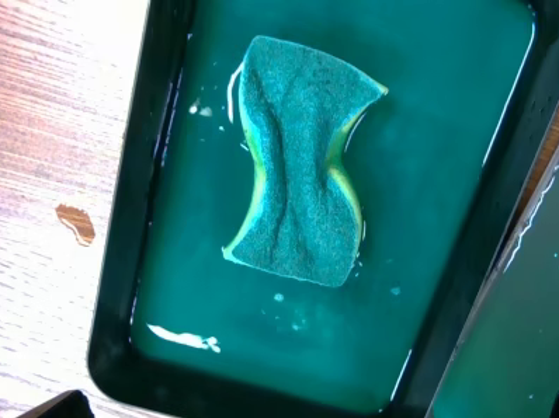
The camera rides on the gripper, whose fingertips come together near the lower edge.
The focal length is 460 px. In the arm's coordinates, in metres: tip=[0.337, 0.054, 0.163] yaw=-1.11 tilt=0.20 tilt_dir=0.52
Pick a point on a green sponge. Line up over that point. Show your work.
Green sponge: at (308, 93)
Where the gripper would land: (324, 247)
Offset right in the image ≈ -0.009 m
Offset up in the image ≈ 0.075 m
Image right, in the arm's axes = (cos(yaw), sin(yaw)) = (cos(-1.11), sin(-1.11)) = (0.445, -0.896)
Image up, in the arm's axes = (-sin(yaw), cos(yaw)) = (0.896, 0.445)
Move = offset right × image right + offset up × image up = -0.009 × (0.445, -0.896) + 0.075 × (0.896, 0.445) = (0.063, 0.041) m
New position = tip + move = (0.337, 0.054) + (0.063, 0.041) = (0.400, 0.095) m
Distance to move = √(0.063² + 0.041²) = 0.075 m
Lined up already (within 0.02 m)? 0.075 ≥ 0.02, so no
